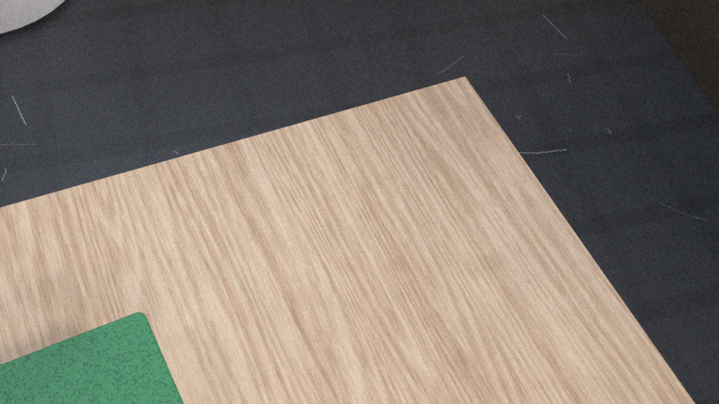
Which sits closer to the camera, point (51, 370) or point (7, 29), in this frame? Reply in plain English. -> In the depth comparison of point (51, 370) and point (7, 29), the closer one is point (51, 370).
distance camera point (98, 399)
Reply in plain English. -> In this image, the depth of point (98, 399) is roughly 14.2 in.
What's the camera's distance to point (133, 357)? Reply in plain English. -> Measured from the camera, point (133, 357) is 14.7 in away.
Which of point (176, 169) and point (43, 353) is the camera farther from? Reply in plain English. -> Ranking point (176, 169) and point (43, 353) by depth, the farther comes out as point (176, 169).
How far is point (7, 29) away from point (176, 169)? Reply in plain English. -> Measured point to point, point (7, 29) and point (176, 169) are 5.7 in apart.
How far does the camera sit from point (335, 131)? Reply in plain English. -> Relative to the camera, point (335, 131) sits at a depth of 19.8 in.
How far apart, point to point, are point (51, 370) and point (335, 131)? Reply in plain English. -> In the real scene, point (51, 370) and point (335, 131) are separated by 8.1 in, point to point.
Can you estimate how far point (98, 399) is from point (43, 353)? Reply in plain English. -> The distance of point (43, 353) from point (98, 399) is about 1.3 in.
